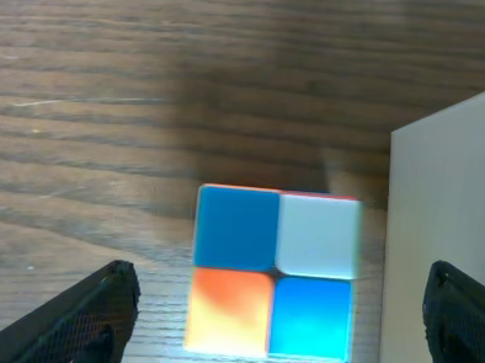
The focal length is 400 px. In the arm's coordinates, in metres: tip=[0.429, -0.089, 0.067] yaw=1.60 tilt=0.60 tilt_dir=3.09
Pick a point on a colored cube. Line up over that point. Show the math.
Colored cube: at (230, 297)
Going straight down, the gripper lands at: (265, 266)
Gap right in the image ≈ -0.010 m
Gap up in the image ≈ -0.009 m
Image right, in the arm's axes = (cos(yaw), sin(yaw)) = (cos(1.60), sin(1.60)) = (-0.029, 1.000)
Image up, in the arm's axes = (-sin(yaw), cos(yaw)) = (-1.000, -0.029)
Move = gap right × image right + gap up × image up = -0.010 × (-0.029, 1.000) + (-0.009) × (-1.000, -0.029) = (0.009, -0.010) m
New position = tip + move = (0.429, -0.089) + (0.009, -0.010) = (0.438, -0.099) m
Length of the move = √(0.009² + (-0.010)²) = 0.013 m
Lined up to begin with (within 0.02 m)? 0.013 < 0.02, so yes
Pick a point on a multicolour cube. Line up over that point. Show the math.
Multicolour cube: at (275, 235)
Going straight down, the gripper lands at: (265, 266)
Gap right in the image ≈ 0.002 m
Gap up in the image ≈ 0.010 m
Image right, in the arm's axes = (cos(yaw), sin(yaw)) = (cos(1.60), sin(1.60)) = (-0.029, 1.000)
Image up, in the arm's axes = (-sin(yaw), cos(yaw)) = (-1.000, -0.029)
Move = gap right × image right + gap up × image up = 0.002 × (-0.029, 1.000) + 0.010 × (-1.000, -0.029) = (-0.010, 0.002) m
New position = tip + move = (0.429, -0.089) + (-0.010, 0.002) = (0.419, -0.087) m
Length of the move = √((-0.010)² + 0.002²) = 0.010 m
Lined up to begin with (within 0.02 m)? 0.010 < 0.02, so yes
